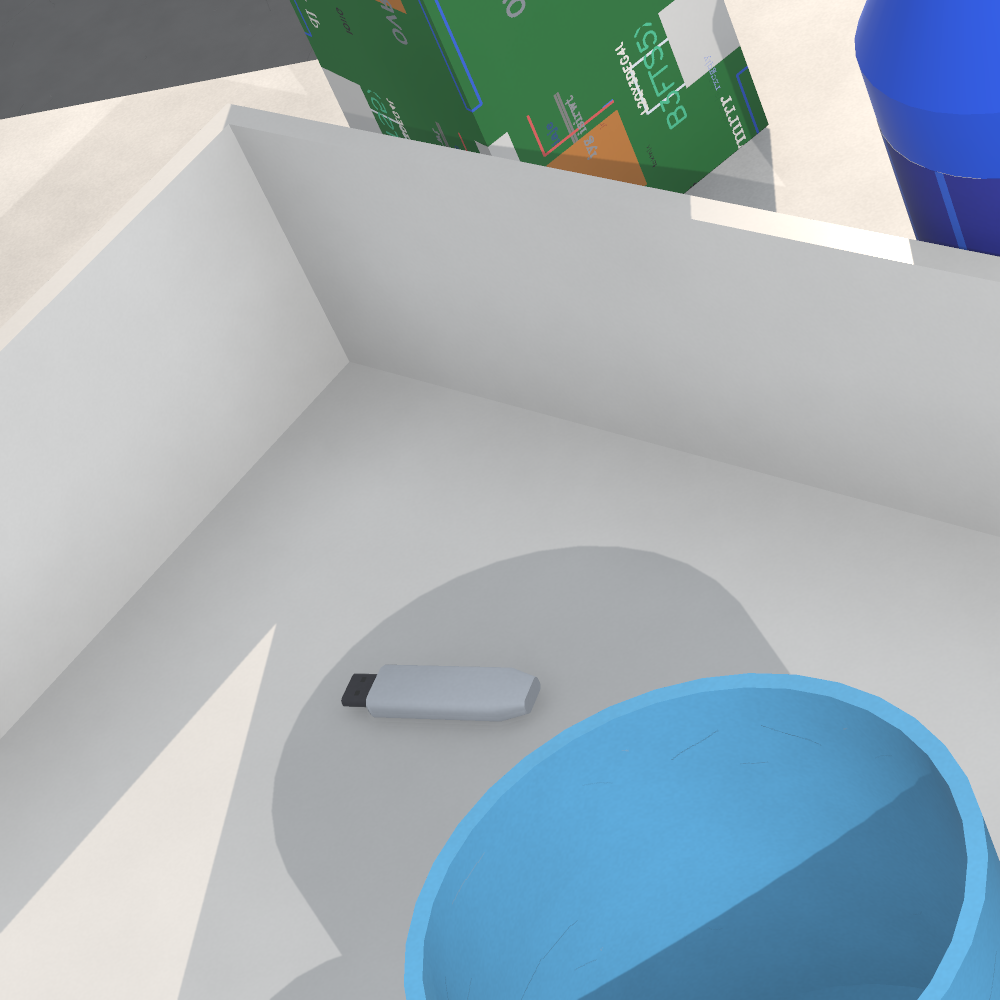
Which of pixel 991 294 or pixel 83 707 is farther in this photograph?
pixel 83 707

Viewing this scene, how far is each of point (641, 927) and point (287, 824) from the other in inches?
4.76

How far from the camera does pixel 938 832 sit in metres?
0.469

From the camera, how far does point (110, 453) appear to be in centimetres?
66.0

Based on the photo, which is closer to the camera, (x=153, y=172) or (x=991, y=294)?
(x=991, y=294)

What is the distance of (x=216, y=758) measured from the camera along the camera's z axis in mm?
626

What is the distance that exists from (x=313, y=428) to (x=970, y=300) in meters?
0.200

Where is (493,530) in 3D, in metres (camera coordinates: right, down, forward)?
(-0.001, 0.007, 0.648)

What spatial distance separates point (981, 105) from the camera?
52.5cm

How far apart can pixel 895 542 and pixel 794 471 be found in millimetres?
31

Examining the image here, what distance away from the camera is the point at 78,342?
2.120 feet

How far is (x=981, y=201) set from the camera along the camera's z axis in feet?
1.773

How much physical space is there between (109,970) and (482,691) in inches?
3.62

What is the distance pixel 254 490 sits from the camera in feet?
2.254

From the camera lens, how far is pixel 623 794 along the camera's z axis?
0.486 m

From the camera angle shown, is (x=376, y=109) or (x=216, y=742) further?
(x=376, y=109)

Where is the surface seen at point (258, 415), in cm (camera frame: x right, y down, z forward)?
(-5.6, -1.9, 69.1)

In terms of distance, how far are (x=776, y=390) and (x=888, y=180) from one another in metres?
0.108

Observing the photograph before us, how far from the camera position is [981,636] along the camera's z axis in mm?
575

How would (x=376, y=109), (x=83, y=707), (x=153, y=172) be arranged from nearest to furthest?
(x=83, y=707), (x=376, y=109), (x=153, y=172)

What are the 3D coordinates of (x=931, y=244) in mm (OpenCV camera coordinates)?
(79, -47, 549)

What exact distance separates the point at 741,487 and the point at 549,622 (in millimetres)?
50

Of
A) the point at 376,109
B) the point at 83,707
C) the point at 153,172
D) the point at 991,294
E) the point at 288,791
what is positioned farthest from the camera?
the point at 153,172
